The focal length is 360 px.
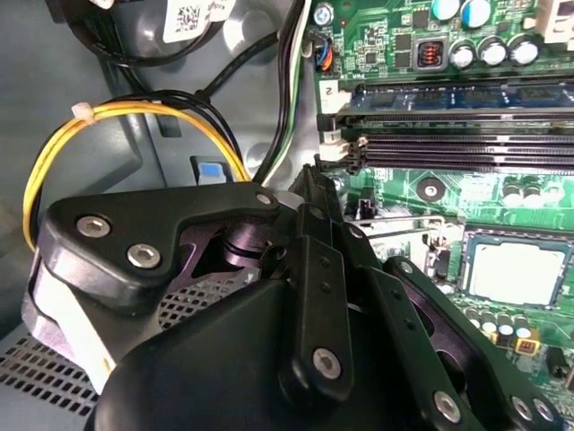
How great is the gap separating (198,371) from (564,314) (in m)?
0.183

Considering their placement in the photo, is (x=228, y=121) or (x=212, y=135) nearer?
(x=212, y=135)

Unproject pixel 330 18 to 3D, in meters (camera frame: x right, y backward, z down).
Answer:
(0.017, -0.134, -0.073)

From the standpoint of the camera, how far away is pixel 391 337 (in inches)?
3.16

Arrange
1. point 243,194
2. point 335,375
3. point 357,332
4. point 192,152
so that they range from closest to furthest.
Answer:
point 335,375 < point 357,332 < point 243,194 < point 192,152

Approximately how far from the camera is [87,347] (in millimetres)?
68

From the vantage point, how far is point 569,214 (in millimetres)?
141

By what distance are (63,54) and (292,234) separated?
13.6 centimetres

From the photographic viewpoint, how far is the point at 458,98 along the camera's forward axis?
114mm

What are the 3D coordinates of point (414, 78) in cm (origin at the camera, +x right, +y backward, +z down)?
(4.9, -13.4, -5.1)

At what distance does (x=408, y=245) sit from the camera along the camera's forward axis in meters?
0.173

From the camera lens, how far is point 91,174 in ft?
0.580

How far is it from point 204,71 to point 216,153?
0.147ft

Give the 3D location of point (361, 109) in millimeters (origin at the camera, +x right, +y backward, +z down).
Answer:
(25, -119, -35)

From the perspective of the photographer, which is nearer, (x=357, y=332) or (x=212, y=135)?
(x=357, y=332)

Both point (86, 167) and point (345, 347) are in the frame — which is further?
point (86, 167)

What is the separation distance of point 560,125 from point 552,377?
0.466 feet

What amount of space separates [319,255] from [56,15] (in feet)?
0.339

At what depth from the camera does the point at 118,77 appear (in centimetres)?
18.9

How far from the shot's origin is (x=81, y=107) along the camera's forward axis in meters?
0.114

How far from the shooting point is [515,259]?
15.3 cm

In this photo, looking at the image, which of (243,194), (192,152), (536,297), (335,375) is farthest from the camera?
(192,152)

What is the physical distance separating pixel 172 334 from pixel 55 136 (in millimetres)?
96
